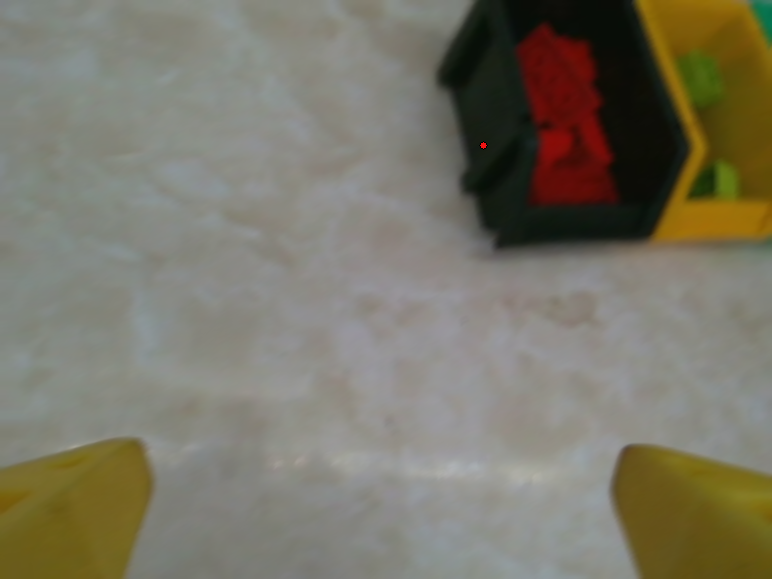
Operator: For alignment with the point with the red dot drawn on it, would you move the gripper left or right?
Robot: right
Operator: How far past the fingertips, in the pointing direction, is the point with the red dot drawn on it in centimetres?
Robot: 25
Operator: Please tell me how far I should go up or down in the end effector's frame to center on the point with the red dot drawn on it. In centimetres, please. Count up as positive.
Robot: +2
